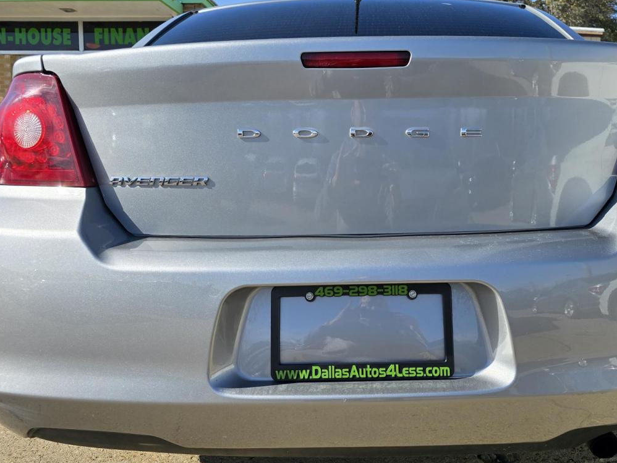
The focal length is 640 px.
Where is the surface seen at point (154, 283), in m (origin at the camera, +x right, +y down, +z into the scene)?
(-0.34, 0.12, 1.47)

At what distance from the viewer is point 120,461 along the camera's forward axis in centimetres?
228

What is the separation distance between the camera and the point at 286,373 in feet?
4.82

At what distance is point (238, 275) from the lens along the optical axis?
1445 mm

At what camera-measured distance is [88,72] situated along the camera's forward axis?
1.61m

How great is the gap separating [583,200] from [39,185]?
4.43 ft

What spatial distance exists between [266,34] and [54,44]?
12.8 m

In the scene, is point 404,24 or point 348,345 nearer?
point 348,345

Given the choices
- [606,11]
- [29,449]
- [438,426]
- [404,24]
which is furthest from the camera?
[606,11]

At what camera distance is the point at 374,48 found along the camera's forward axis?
149cm

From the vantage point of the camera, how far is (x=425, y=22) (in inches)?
76.9

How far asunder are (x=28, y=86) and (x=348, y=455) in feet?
3.99

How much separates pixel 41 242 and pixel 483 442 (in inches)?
44.6

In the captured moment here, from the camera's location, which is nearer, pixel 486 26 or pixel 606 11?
pixel 486 26

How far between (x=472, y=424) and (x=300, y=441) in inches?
15.3

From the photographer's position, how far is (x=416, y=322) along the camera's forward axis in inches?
56.9

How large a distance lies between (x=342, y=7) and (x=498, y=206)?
103 centimetres

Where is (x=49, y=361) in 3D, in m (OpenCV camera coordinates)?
(-0.60, 0.30, 1.54)

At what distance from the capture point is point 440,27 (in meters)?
1.90

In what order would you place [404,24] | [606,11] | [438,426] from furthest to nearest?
[606,11] → [404,24] → [438,426]

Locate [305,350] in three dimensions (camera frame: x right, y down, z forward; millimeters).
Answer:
(-6, 272, 1469)

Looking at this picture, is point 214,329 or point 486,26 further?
point 486,26

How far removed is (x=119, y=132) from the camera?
63.1 inches
